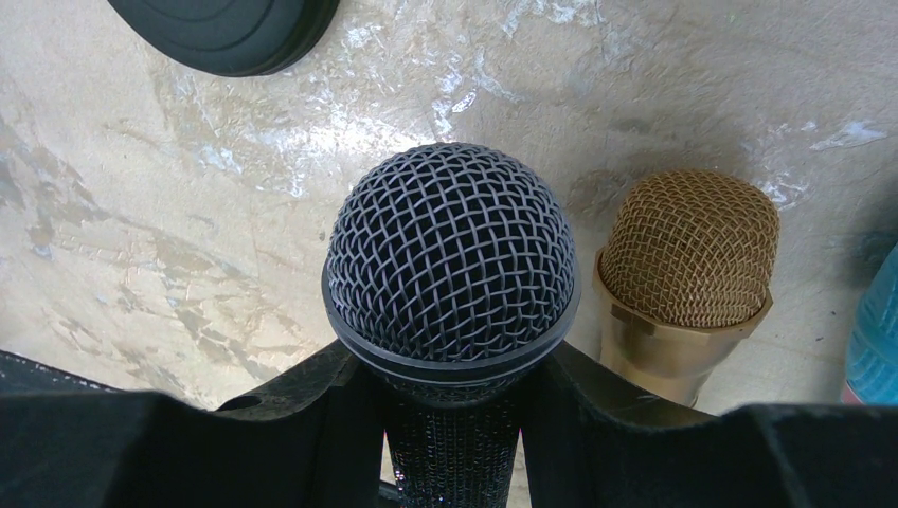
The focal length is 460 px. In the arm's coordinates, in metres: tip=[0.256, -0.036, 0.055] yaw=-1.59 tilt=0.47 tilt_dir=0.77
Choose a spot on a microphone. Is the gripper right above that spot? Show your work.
Microphone: pixel (684, 261)
Spot straight below the gripper: (495, 267)
Error right in the image ≈ 0.062 m
Error up in the image ≈ 0.037 m
Image right, in the arm's axes = (cos(yaw), sin(yaw)) = (cos(-1.59), sin(-1.59)) = (-0.019, -1.000)
Image up, in the arm's axes = (-sin(yaw), cos(yaw)) = (1.000, -0.019)
Move = error right × image right + error up × image up = 0.062 × (-0.019, -1.000) + 0.037 × (1.000, -0.019) = (0.036, -0.063) m
Target = tip + move = (0.256, -0.036) + (0.036, -0.063) = (0.292, -0.099) m
Distance to move = √(0.036² + (-0.063)²) = 0.073 m
Lined up (within 0.02 m)? 0.073 ≥ 0.02, so no
